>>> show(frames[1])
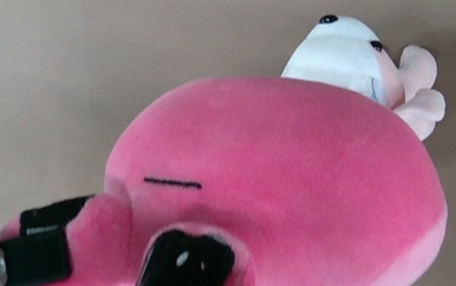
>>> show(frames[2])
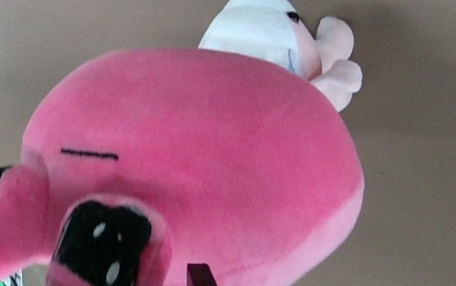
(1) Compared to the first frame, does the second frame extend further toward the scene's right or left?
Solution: right
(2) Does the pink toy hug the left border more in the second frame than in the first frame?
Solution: yes
